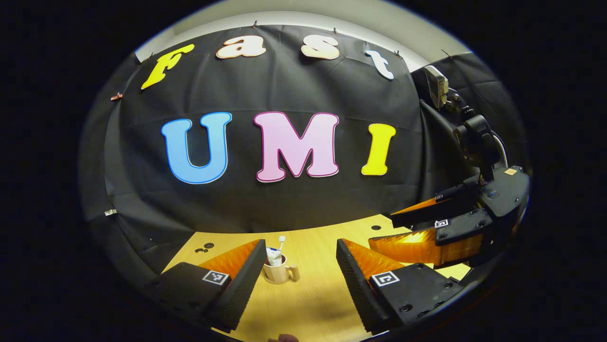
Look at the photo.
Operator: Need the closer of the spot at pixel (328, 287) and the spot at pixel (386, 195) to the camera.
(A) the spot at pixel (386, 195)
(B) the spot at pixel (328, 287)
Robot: B
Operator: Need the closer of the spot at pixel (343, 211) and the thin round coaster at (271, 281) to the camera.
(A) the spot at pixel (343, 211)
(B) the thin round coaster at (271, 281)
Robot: B
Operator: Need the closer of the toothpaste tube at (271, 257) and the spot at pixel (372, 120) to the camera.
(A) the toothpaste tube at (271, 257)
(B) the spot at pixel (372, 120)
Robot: A
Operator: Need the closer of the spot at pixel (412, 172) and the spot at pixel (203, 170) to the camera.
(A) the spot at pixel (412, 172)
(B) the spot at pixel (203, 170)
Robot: B
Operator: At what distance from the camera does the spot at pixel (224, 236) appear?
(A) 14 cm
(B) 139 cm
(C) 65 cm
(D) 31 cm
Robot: C
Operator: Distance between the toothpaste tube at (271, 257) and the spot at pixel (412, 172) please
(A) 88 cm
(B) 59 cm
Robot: A
